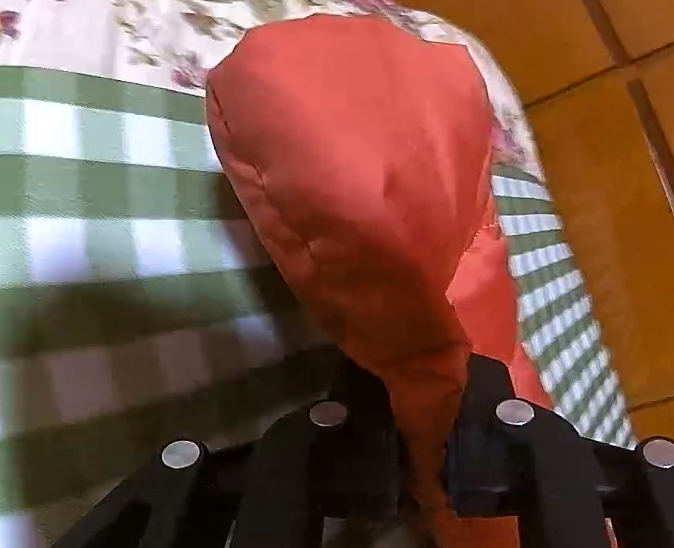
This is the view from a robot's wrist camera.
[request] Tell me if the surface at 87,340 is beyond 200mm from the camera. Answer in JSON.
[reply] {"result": false}
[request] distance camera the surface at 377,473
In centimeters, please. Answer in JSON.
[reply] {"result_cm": 7.5}
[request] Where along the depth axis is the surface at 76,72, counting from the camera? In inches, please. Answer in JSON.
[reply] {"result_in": 4.3}
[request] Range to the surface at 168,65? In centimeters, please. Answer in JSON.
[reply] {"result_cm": 13.7}
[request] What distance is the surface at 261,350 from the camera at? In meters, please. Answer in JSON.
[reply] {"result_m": 0.137}
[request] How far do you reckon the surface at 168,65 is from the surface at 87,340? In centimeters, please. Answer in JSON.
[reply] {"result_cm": 9.1}
